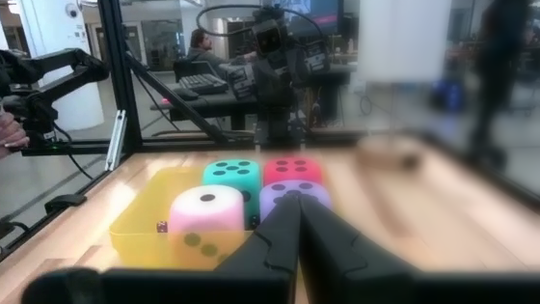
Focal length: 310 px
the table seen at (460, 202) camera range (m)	0.49
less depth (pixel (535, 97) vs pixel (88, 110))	pixel (88, 110)
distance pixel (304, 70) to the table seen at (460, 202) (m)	0.33
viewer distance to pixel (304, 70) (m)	0.55
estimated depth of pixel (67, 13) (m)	2.41
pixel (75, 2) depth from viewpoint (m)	2.41
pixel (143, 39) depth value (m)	4.28
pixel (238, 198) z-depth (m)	0.36
